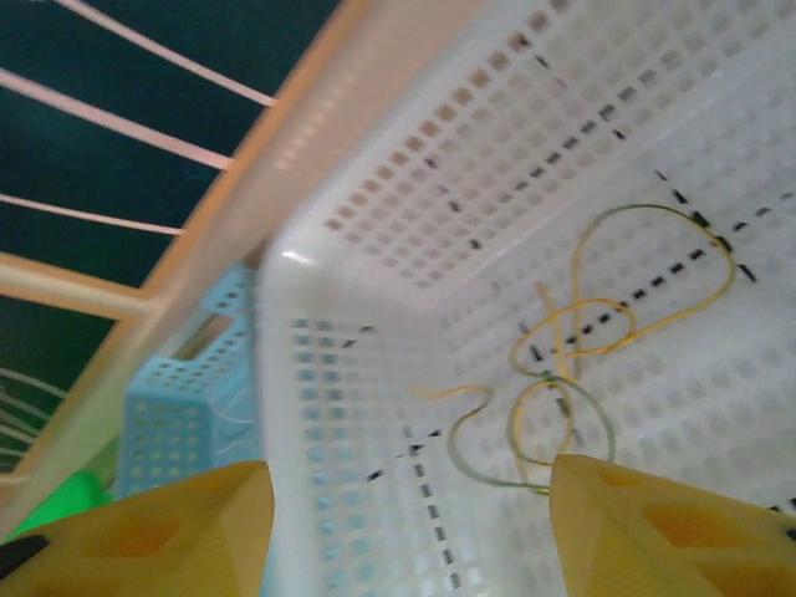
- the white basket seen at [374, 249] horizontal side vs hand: left
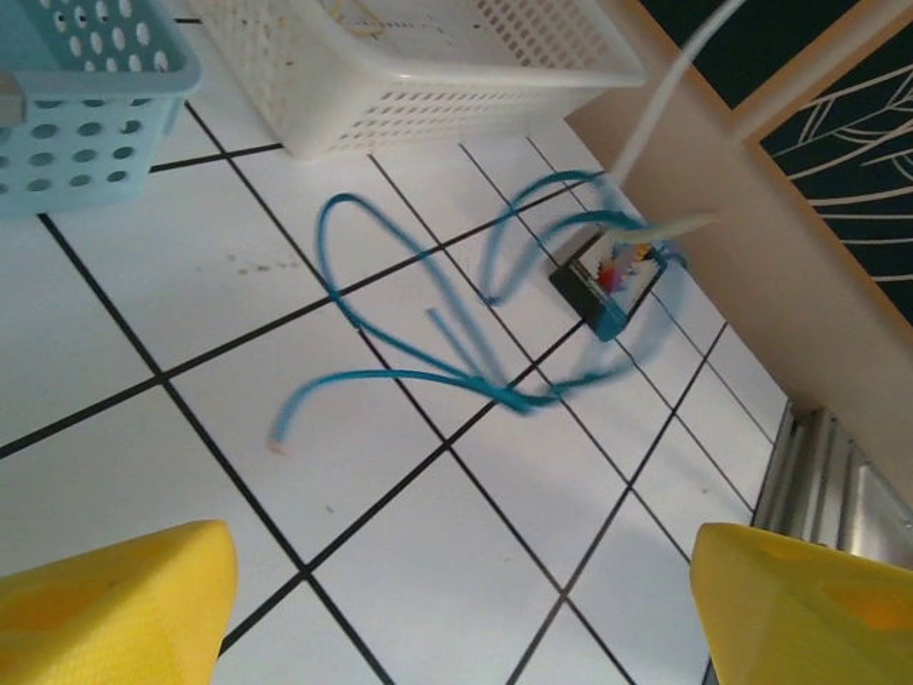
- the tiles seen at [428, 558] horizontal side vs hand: left
